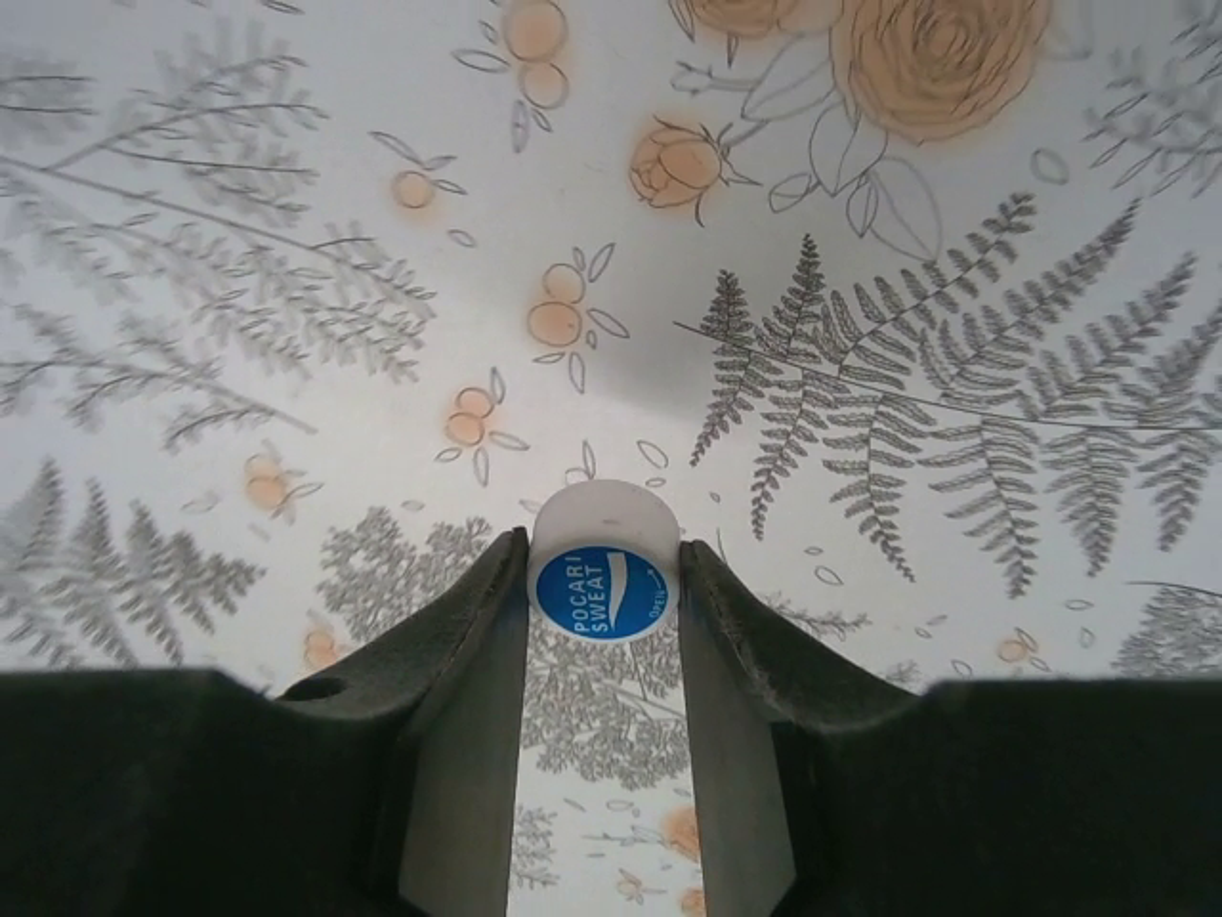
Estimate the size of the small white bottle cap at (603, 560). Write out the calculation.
Physical size ≈ 3.0 cm
Edge pixels: (601, 642), (606, 480)
Size in pixels = √((606 - 601)² + (642 - 480)²) = 162 px
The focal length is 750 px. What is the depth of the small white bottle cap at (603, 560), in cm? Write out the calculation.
Depth = focal length · physical size / size in pixels = 750 · 3.0 / 162 = 13.9 cm
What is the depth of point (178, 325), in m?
0.185
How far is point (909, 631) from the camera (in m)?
0.210
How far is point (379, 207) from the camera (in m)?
0.169
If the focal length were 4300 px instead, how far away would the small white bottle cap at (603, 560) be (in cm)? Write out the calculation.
Depth = focal length · physical size / size in pixels = 4300 · 3.0 / 162 = 79.6 cm
